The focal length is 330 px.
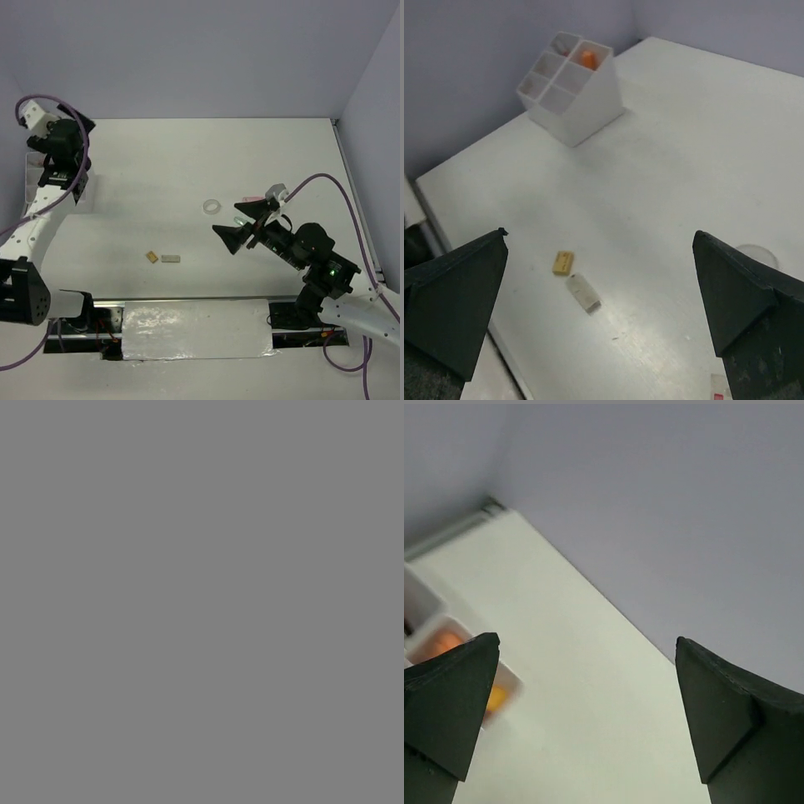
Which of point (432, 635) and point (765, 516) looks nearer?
point (432, 635)

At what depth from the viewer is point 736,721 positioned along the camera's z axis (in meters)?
0.085

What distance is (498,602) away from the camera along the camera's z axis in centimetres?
46.7

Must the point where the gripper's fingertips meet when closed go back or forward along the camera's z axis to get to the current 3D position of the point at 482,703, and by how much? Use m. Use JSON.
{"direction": "back", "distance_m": 0.020}

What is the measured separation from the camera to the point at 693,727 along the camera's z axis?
0.405 feet

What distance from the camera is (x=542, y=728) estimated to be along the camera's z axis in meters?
0.414

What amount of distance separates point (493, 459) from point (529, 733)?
15.90 inches

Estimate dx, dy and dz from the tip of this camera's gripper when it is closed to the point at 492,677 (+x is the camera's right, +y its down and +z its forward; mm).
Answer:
(-41, 15, -6)

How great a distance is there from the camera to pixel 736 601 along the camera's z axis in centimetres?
45.0

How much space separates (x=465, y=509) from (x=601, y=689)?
1.197 ft

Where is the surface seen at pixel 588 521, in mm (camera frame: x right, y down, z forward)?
(-24, -126, 504)

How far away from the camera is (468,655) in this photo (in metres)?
0.115

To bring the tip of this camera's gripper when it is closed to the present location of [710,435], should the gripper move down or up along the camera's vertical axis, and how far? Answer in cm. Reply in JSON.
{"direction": "up", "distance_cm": 20.1}

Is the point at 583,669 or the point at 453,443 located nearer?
the point at 453,443

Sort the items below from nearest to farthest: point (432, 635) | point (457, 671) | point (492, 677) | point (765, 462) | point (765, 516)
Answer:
1. point (457, 671)
2. point (492, 677)
3. point (432, 635)
4. point (765, 462)
5. point (765, 516)

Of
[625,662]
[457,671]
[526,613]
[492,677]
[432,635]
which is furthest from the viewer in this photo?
[625,662]

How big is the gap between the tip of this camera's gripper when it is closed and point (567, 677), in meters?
0.332

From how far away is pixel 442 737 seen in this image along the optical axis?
96 mm

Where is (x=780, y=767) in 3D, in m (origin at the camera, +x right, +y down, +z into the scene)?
(0.036, 0.033, 0.066)

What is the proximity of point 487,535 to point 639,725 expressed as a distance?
1.229ft

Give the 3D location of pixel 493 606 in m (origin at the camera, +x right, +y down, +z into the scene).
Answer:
(-0.156, 0.004, 0.460)

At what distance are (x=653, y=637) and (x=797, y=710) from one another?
1.661 ft

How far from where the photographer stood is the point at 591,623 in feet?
1.752

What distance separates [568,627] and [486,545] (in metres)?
0.180

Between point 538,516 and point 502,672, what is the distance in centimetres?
33.1

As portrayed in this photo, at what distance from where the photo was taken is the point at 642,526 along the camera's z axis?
46.0 centimetres

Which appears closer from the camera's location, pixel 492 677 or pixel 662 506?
pixel 492 677
